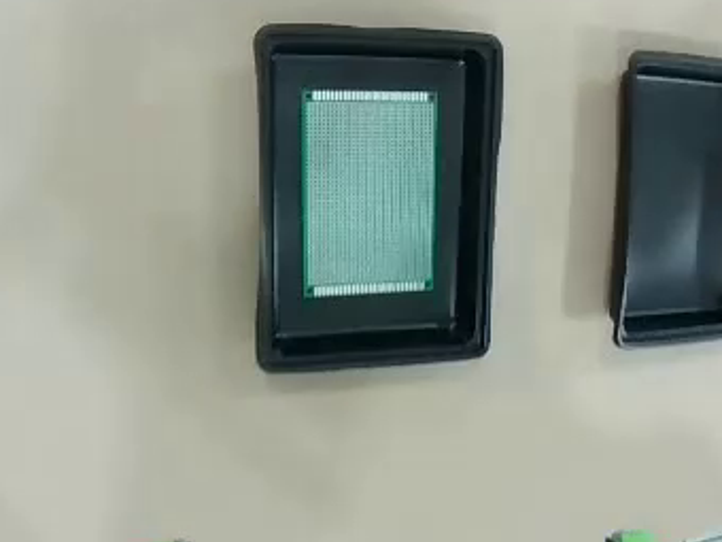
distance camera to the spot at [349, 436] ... 48.0 centimetres
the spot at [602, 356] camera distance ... 50.9 centimetres
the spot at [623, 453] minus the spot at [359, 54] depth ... 11.1 centimetres
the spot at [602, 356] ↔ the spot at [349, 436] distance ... 18.3 centimetres
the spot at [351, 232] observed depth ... 45.0 centimetres
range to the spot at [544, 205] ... 47.5 centimetres
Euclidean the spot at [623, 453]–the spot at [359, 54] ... 34.1 centimetres
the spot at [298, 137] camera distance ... 43.1 centimetres
